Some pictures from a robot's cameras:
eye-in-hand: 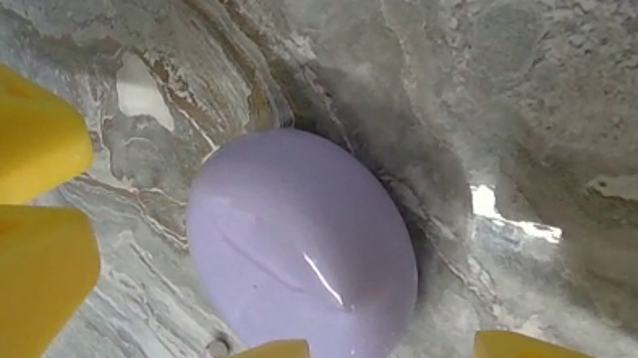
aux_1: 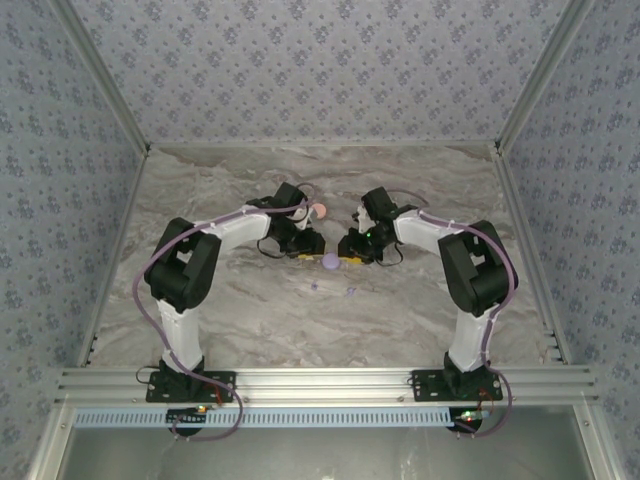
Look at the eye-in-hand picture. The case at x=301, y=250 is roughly 4.8 cm across.
